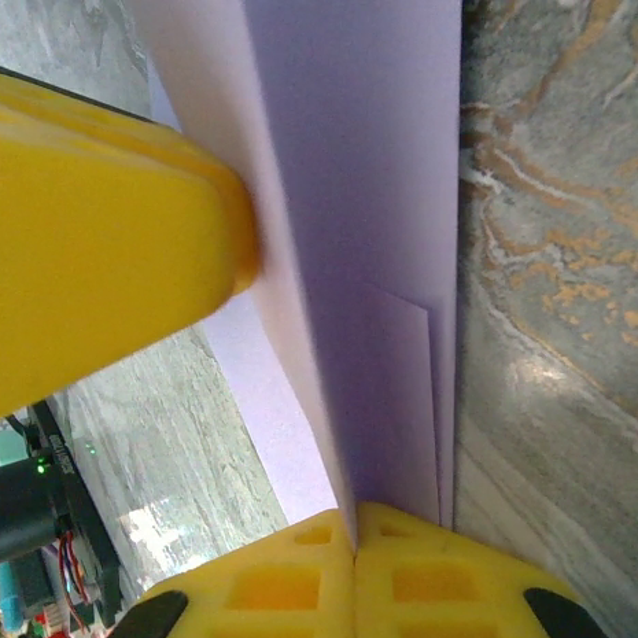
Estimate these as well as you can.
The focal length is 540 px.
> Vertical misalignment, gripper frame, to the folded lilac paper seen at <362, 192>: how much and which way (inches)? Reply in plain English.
In the gripper's frame, the folded lilac paper seen at <362, 192> sits relative to its pointing line, up or down, at 2.3 in up.
